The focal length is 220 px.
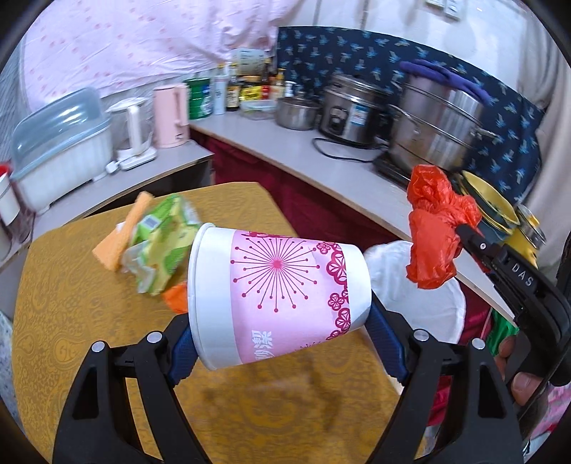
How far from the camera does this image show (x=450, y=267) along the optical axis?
0.460ft

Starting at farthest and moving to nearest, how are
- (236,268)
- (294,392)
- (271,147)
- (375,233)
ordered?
(271,147) > (375,233) > (294,392) > (236,268)

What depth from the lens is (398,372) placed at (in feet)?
0.199

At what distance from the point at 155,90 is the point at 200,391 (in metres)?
0.865

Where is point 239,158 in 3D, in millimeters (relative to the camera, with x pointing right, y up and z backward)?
(-172, 270, -766)

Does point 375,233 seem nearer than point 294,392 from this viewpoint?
No

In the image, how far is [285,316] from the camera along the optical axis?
88 millimetres

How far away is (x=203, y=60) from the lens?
74.5 centimetres

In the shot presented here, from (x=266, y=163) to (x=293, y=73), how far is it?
0.731 m

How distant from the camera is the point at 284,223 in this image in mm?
449

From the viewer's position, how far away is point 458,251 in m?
0.151

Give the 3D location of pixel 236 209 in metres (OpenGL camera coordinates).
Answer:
(-0.106, 0.047, -0.457)

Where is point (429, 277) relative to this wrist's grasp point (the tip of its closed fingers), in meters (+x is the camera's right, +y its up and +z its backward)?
(0.108, 0.000, -0.008)

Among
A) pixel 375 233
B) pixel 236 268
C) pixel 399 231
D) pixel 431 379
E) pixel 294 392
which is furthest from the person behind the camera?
pixel 375 233

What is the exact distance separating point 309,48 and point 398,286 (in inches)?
45.01

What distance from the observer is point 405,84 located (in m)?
0.454

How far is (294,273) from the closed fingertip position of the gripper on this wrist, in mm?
38

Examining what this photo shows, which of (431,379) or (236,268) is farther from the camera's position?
(236,268)

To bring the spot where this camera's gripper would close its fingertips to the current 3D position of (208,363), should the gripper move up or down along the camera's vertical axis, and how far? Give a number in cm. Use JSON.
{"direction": "down", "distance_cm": 2.6}

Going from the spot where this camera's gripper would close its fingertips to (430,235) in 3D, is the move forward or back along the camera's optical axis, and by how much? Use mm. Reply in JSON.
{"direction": "forward", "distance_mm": 20}

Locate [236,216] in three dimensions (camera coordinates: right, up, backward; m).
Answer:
(-0.102, 0.030, -0.441)

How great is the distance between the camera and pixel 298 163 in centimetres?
58.9

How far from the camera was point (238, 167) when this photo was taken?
2.592 feet

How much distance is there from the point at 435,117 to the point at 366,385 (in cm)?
61.9

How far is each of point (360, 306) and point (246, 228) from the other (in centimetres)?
34.6

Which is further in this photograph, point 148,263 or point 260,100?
point 260,100

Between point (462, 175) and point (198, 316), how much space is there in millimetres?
693
